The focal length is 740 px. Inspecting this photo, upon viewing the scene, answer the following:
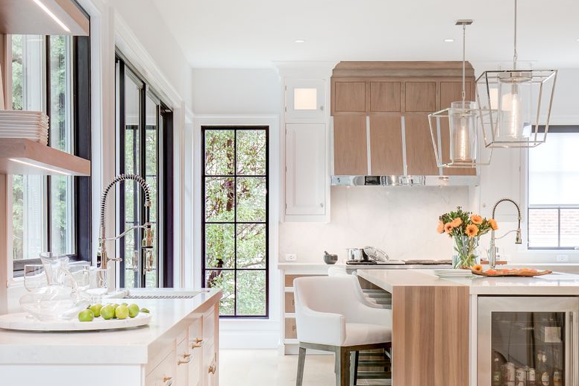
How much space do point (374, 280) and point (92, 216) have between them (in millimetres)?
1791

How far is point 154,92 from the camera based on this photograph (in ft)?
18.4

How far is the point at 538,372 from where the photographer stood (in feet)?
12.7

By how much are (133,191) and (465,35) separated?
118 inches

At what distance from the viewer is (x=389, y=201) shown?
282 inches

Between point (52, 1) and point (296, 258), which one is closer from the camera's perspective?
point (52, 1)

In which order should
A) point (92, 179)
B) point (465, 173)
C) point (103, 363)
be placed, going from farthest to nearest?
point (465, 173)
point (92, 179)
point (103, 363)

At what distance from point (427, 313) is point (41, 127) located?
246 cm

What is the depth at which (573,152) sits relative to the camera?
7.14 m

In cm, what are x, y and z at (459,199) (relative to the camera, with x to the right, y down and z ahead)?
(167, 6, 715)

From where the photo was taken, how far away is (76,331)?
2106 mm

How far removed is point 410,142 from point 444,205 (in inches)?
29.4

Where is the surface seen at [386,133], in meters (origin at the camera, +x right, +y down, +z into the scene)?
(0.92, -0.56, 6.94)

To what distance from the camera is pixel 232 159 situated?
7375 millimetres

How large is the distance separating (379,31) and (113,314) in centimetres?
425

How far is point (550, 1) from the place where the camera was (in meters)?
5.06

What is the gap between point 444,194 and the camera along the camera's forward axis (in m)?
7.17

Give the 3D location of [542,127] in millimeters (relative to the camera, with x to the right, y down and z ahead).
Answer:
(2424, -628, 6944)

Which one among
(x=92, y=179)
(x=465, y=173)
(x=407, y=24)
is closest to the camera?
(x=92, y=179)

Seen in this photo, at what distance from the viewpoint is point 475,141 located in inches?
183

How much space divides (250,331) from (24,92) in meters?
4.60

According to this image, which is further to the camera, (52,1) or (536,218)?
(536,218)

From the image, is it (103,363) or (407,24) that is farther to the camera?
(407,24)
